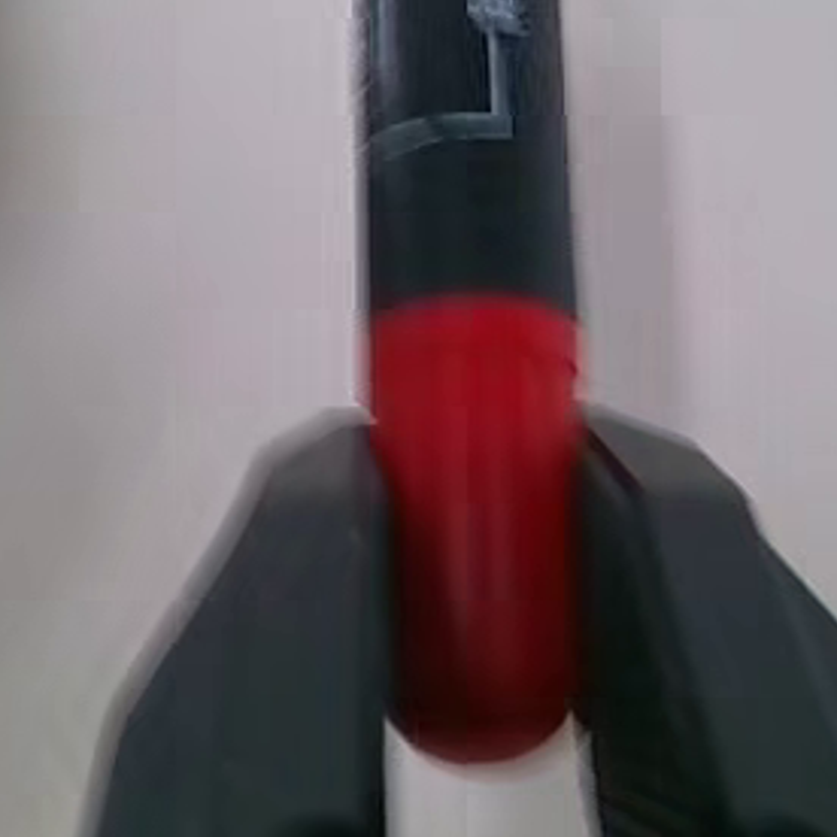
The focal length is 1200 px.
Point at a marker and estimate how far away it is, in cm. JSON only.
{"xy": [462, 83], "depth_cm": 9.7}
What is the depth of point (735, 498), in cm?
7.7
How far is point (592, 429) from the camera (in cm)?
9.1
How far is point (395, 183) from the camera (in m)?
0.097
